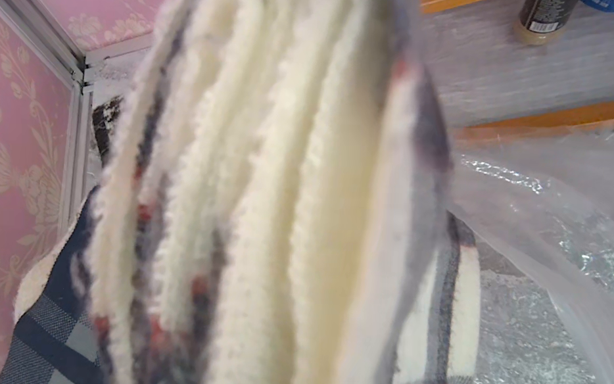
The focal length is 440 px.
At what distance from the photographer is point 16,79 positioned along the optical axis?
0.501 m

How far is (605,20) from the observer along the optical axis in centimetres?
50.4

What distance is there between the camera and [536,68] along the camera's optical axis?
500mm

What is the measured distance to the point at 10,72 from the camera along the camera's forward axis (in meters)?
0.495

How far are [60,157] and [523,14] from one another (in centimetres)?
55.7

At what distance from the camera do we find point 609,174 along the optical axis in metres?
0.460

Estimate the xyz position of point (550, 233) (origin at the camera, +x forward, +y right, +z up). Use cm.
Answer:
(44.5, 19.7, -3.5)

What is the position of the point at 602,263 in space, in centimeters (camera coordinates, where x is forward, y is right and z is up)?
(43.3, 22.8, -5.7)

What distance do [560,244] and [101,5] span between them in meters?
0.567

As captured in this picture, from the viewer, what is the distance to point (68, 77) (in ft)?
2.003

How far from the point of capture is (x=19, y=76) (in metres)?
0.509

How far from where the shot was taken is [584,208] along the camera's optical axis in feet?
1.479

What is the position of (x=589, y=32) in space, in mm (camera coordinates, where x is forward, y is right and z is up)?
(503, 248, 136)

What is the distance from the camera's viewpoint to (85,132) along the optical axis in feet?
1.932

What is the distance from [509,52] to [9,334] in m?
0.594
